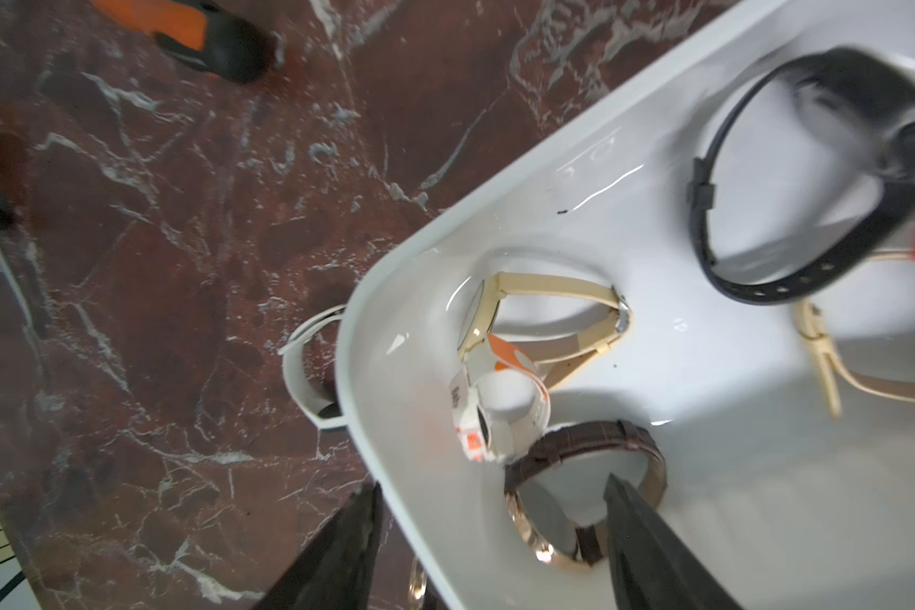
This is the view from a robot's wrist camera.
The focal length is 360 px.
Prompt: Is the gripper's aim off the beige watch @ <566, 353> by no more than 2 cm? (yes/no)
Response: no

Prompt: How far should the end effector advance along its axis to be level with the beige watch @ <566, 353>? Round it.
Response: roughly 7 cm

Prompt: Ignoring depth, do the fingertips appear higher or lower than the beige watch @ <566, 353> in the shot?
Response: lower

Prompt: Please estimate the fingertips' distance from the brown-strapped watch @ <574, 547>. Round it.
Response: roughly 10 cm

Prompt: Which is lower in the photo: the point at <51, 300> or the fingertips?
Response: the fingertips

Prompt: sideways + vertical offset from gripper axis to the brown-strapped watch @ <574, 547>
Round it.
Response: right 4 cm, down 8 cm

